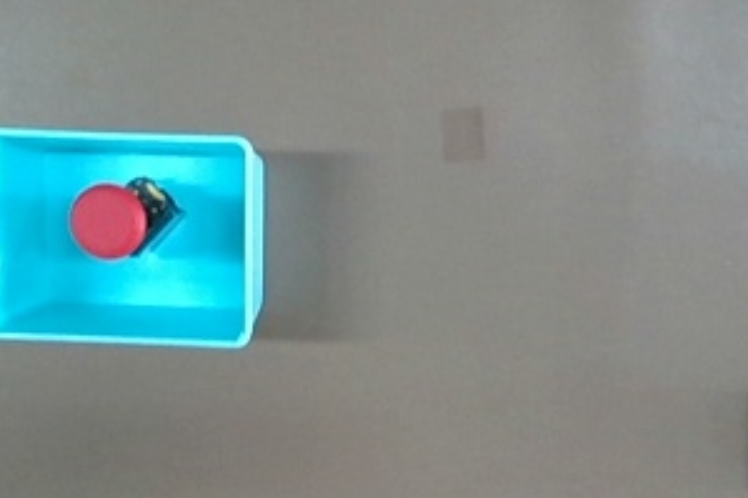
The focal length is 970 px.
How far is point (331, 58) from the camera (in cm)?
55.1
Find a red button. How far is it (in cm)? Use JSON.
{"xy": [108, 218], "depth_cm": 48.4}
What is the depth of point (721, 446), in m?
0.582
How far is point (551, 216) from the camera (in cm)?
56.3
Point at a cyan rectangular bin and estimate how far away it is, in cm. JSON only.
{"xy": [193, 294], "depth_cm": 57.4}
